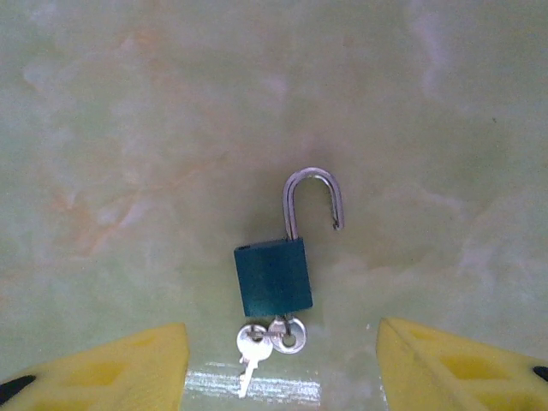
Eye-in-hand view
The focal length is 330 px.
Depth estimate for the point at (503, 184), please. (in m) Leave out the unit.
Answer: 0.118
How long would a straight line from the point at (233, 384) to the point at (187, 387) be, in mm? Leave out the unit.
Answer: 18
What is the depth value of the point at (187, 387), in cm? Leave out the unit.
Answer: 13.1
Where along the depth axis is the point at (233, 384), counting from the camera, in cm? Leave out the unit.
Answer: 13.0
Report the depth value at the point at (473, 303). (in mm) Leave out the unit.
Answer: 123
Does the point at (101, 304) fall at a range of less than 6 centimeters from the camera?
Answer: no
